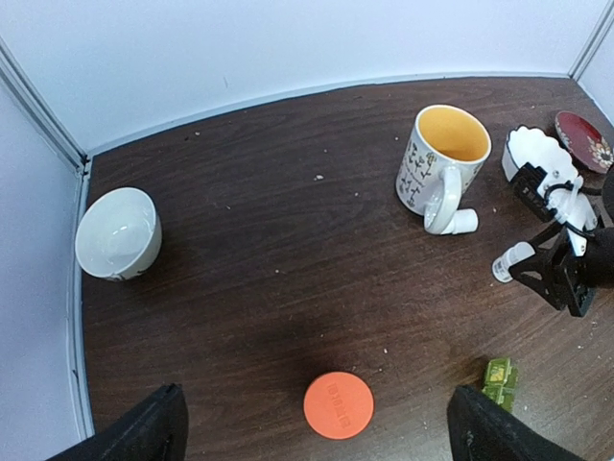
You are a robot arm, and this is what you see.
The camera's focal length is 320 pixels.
Would you say the flower-patterned mug near 448,146 is less than 100 millimetres from the gripper's fingertips?
Answer:
no
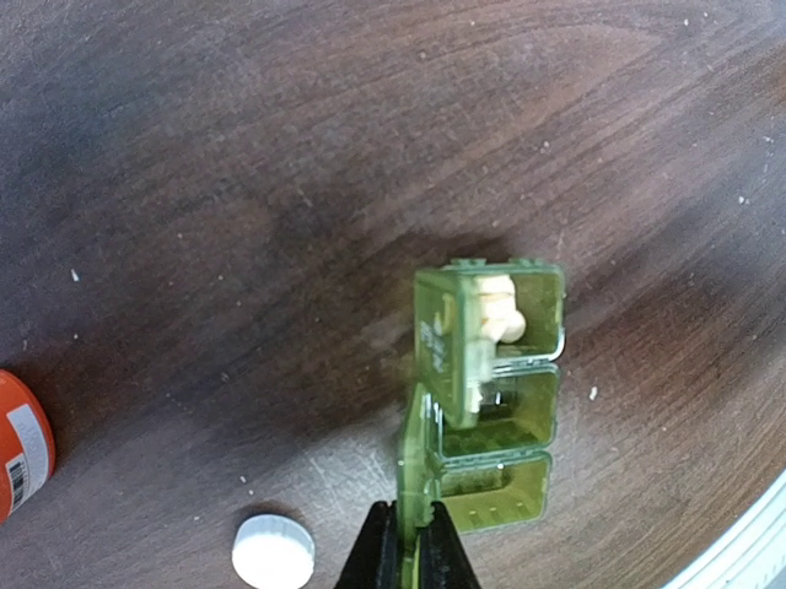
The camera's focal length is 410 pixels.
Would you say the white cap near 274,546 is less than 30 millimetres from the gripper's fingertips?
Answer:
no
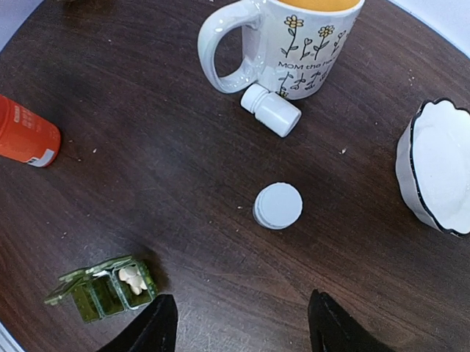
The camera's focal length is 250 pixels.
Would you say the white cap near 277,203 is less than 60 millimetres from the gripper's fingertips?
Answer:
no
